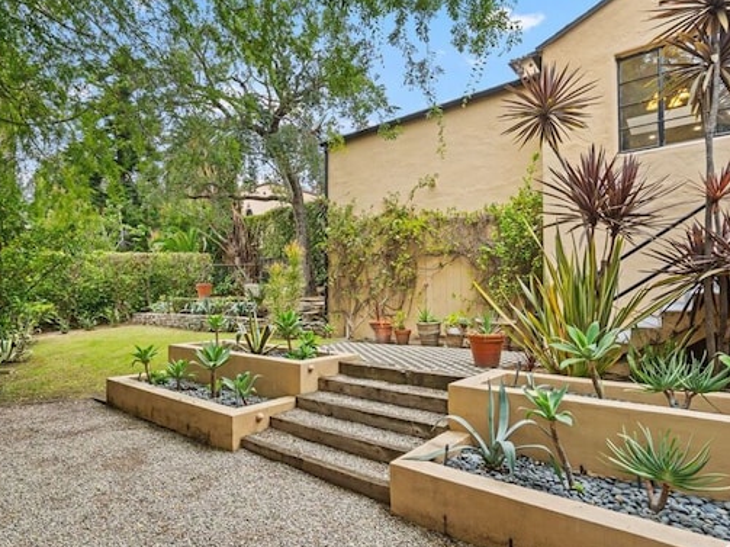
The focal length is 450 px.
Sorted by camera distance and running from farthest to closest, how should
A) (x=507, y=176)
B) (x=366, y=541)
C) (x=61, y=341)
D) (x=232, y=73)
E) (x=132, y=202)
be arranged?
1. (x=132, y=202)
2. (x=61, y=341)
3. (x=507, y=176)
4. (x=232, y=73)
5. (x=366, y=541)

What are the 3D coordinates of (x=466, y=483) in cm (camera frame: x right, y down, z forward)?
(66, 139, 302)

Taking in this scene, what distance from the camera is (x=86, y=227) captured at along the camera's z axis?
6.32m

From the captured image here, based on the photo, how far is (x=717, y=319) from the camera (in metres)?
4.91

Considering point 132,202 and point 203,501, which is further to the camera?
point 132,202

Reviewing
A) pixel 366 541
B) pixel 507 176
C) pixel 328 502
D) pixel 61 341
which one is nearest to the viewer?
pixel 366 541

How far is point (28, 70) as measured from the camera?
4.25 metres

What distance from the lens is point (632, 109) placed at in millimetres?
6982

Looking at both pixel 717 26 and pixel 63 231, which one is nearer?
pixel 717 26

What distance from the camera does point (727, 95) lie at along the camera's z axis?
6.24 m

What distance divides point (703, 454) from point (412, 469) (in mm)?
1886

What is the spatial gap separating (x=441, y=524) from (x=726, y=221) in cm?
353

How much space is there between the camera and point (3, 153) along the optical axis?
4.66 meters

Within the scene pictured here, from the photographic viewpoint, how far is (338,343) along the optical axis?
9110mm

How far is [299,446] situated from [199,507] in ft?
4.05

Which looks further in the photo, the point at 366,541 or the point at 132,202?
the point at 132,202

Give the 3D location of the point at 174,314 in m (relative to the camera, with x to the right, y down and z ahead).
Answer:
(-5.69, 1.21, 13.07)

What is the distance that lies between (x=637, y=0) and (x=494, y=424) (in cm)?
660

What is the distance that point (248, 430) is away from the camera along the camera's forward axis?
4.65 m

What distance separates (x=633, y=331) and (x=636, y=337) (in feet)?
0.25

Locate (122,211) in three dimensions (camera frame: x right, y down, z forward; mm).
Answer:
(-11852, -3048, 21289)

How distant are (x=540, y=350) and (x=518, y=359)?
6.56ft

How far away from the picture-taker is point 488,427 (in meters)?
3.85
